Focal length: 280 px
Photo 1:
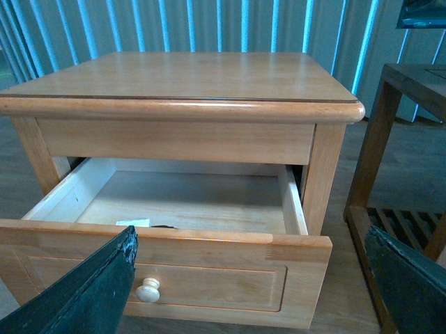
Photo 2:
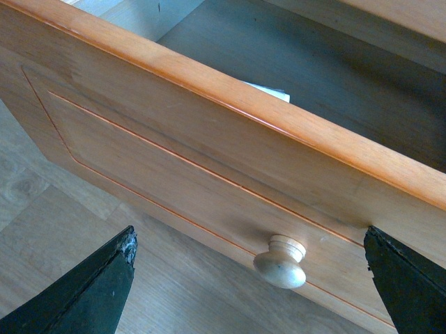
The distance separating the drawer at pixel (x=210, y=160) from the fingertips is 3.1 cm.
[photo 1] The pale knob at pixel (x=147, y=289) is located 23.3 cm from the end effector's fingertips.
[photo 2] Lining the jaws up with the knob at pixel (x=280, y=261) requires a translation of 1.6 cm to the right and 2.1 cm down.
